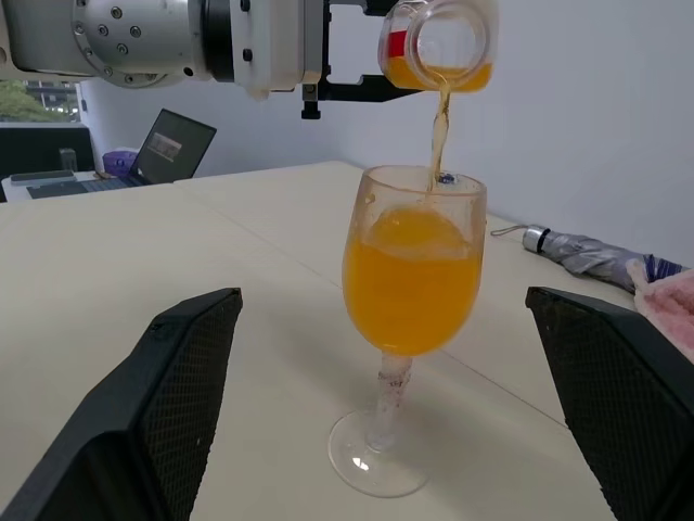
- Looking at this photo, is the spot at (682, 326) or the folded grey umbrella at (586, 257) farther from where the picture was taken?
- Between the folded grey umbrella at (586, 257) and the spot at (682, 326), the one that lies farther from the camera is the folded grey umbrella at (586, 257).
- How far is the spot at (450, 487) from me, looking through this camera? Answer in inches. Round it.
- The distance from the camera to the spot at (450, 487) is 10 in.
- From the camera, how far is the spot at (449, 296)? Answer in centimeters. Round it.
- The spot at (449, 296) has a depth from the camera of 20 cm.
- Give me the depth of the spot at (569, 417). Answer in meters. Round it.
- Along the camera's viewing axis, the spot at (569, 417) is 0.08 m out.
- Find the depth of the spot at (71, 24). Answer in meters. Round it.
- The range from the camera to the spot at (71, 24) is 0.24 m.
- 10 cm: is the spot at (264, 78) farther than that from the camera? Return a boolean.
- True
